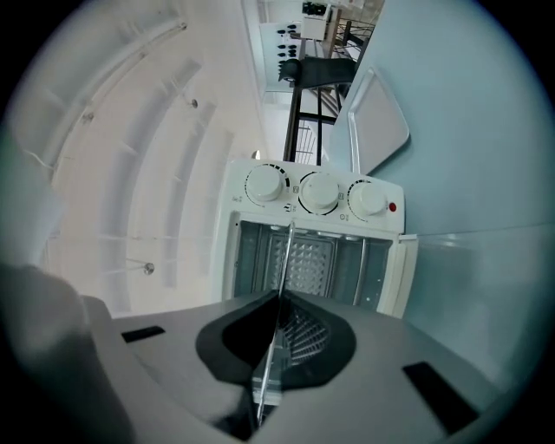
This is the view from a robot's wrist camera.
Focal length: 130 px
Tell me by how much the spot at pixel column 303, row 264 is farther from the camera than the spot at pixel column 231, row 244. [cm]
about 23 cm

Give the depth of the spot at pixel column 375, row 257 relative to the camera. [cm]
about 18 cm

The spot at pixel column 230, row 199 or the spot at pixel column 310, row 283: which one is nearer the camera?
the spot at pixel column 230, row 199

Guess how far the spot at pixel column 334, row 255 is from the lens. [cm]
about 38 cm

How far off is the spot at pixel column 386, row 205 from whoever took this picture? [cm]
about 14 cm

Please determine how far apart the spot at pixel column 386, row 205 and the spot at pixel column 303, row 264 are. [cm]
about 29 cm

